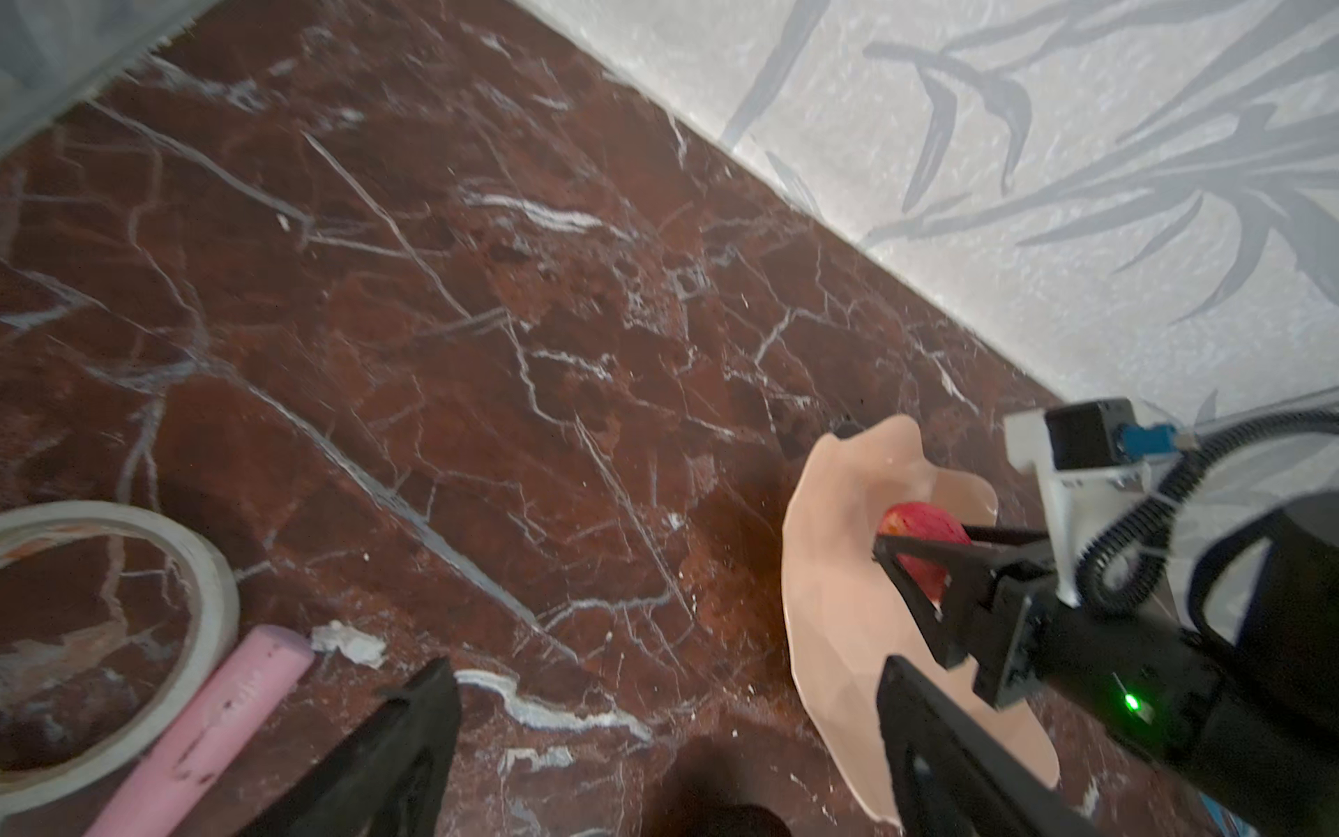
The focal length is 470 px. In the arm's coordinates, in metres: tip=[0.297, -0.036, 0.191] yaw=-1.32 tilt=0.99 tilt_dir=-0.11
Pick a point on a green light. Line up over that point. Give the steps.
Green light: at (1130, 702)
Going straight down, the gripper lands at: (494, 665)
Offset right in the picture ≈ 0.237 m
Offset up in the picture ≈ -0.015 m
Picture right, in the arm's axes = (cos(yaw), sin(yaw)) = (cos(-1.32), sin(-1.32)) = (0.248, -0.969)
Picture up, in the arm's axes = (-sin(yaw), cos(yaw)) = (0.969, 0.248)
Move = offset right × picture right + offset up × picture up = 0.237 × (0.248, -0.969) + (-0.015) × (0.969, 0.248) = (0.044, -0.233) m
Target = tip + move = (0.297, -0.036) + (0.044, -0.233) = (0.341, -0.269) m
Length of the move = √(0.044² + (-0.233)²) = 0.237 m
Lined up before moving (within 0.02 m)? 0.237 ≥ 0.02, so no
